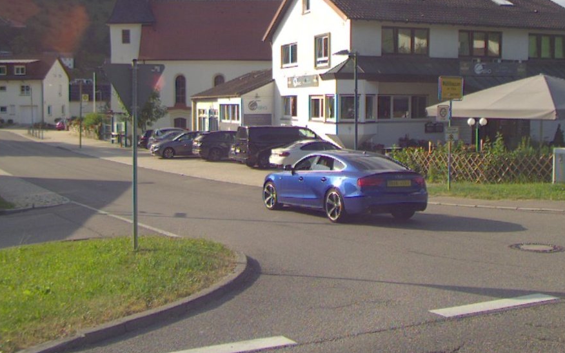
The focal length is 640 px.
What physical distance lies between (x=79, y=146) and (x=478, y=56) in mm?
27073

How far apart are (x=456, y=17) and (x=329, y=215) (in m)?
23.8

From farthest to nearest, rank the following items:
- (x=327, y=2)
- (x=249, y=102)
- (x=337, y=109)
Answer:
(x=249, y=102) > (x=327, y=2) > (x=337, y=109)

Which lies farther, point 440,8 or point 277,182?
point 440,8

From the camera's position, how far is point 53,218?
1364 cm

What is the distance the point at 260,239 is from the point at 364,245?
167 cm

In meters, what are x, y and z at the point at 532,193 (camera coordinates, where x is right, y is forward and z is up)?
(6.45, 16.80, -0.40)

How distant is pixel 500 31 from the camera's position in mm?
34830

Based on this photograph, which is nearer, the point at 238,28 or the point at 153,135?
the point at 153,135

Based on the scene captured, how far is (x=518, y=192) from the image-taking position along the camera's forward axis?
673 inches

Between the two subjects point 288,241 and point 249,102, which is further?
point 249,102

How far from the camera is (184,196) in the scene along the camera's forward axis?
56.6ft

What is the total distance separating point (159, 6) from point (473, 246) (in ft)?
203

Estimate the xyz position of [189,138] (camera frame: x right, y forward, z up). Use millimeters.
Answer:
(-5603, 37902, 2203)

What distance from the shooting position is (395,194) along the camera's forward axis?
38.1 feet

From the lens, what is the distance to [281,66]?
1529 inches

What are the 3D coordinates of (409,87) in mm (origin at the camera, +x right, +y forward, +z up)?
(6593, 33117, 4477)

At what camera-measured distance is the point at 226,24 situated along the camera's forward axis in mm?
64948

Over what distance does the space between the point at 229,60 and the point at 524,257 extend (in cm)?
5686

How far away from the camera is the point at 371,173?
1165 cm

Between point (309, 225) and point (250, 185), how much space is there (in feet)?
31.8

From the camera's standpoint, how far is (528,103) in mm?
21200

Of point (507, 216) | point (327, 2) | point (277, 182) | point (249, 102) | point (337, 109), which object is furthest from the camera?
point (249, 102)
